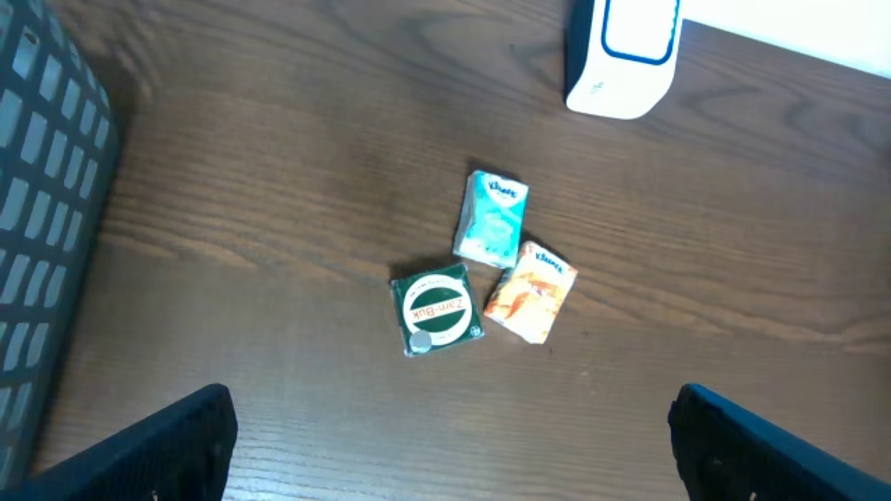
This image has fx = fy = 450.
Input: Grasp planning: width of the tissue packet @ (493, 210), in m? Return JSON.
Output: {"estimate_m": 0.052}
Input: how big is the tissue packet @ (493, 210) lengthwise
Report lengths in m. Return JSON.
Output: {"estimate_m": 0.076}
